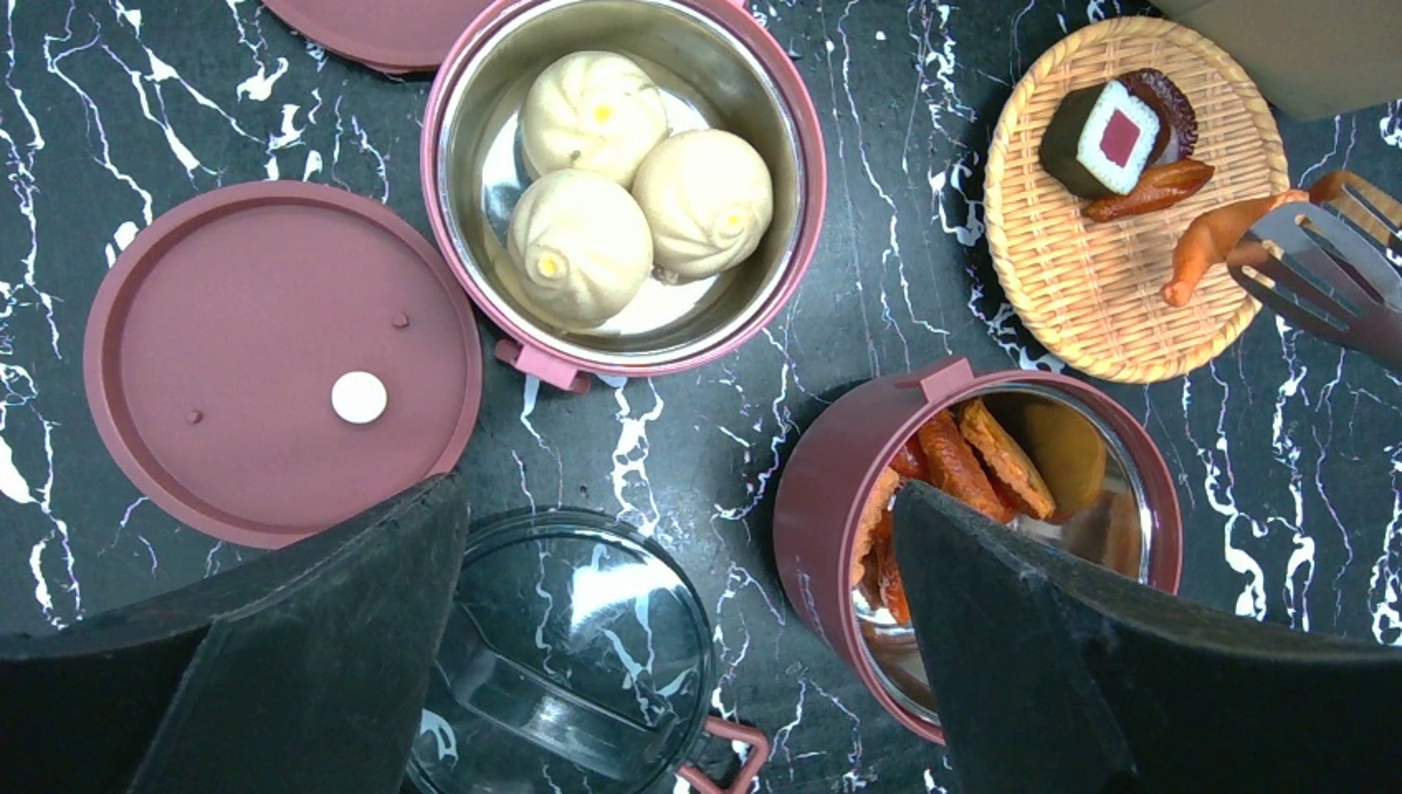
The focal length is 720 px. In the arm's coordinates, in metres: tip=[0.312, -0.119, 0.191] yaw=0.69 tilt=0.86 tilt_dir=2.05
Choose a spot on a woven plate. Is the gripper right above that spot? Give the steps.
Woven plate: pixel (1083, 272)
Spot straight below the gripper: (587, 425)
Offset right in the image ≈ 0.248 m
Offset up in the image ≈ 0.077 m
Image right, in the arm's axes = (cos(yaw), sin(yaw)) = (cos(0.69), sin(0.69)) = (0.771, 0.637)
Image up, in the arm's axes = (-sin(yaw), cos(yaw)) = (-0.637, 0.771)
Move = offset right · image right + offset up · image up = 0.248 · (0.771, 0.637) + 0.077 · (-0.637, 0.771) = (0.142, 0.217) m
New position = tip + move = (0.312, -0.119) + (0.142, 0.217) = (0.454, 0.098) m
Distance to move = √(0.142² + 0.217²) = 0.259 m
Lined up (within 0.02 m)? 0.259 ≥ 0.02, so no
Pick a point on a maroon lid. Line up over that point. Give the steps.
Maroon lid: pixel (395, 37)
Spot straight below the gripper: (587, 425)
Offset right in the image ≈ -0.078 m
Offset up in the image ≈ 0.159 m
Image right, in the arm's axes = (cos(yaw), sin(yaw)) = (cos(0.69), sin(0.69)) = (0.771, 0.637)
Image up, in the arm's axes = (-sin(yaw), cos(yaw)) = (-0.637, 0.771)
Move = offset right · image right + offset up · image up = -0.078 · (0.771, 0.637) + 0.159 · (-0.637, 0.771) = (-0.161, 0.073) m
New position = tip + move = (0.312, -0.119) + (-0.161, 0.073) = (0.151, -0.046) m
Distance to move = √((-0.161)² + 0.073²) = 0.177 m
Lined up before moving (within 0.02 m)? 0.177 ≥ 0.02, so no
